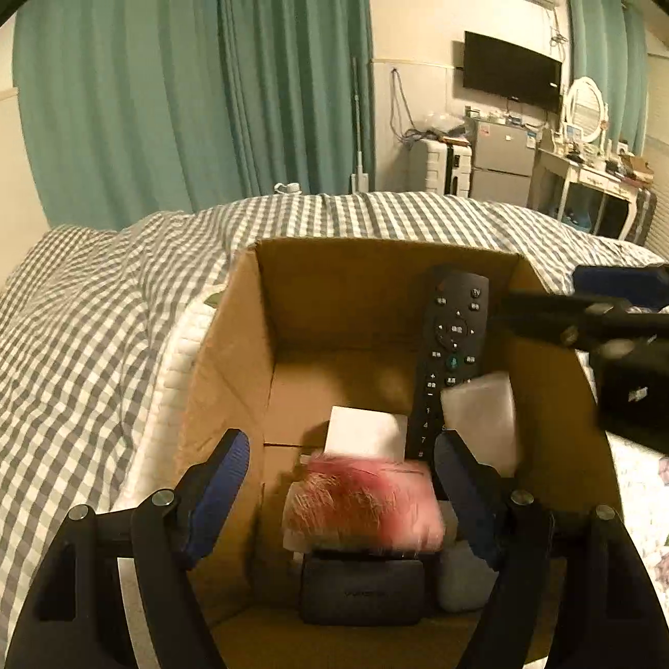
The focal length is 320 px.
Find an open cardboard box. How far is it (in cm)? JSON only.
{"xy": [229, 360], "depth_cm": 16.4}
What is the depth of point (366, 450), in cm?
18.7
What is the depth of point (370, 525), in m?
0.14
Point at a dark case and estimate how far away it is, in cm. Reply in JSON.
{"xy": [363, 592], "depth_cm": 12.9}
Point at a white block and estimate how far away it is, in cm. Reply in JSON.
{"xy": [365, 432], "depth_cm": 19.5}
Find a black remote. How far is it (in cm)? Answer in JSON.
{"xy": [447, 350], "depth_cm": 18.6}
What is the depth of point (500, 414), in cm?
16.2
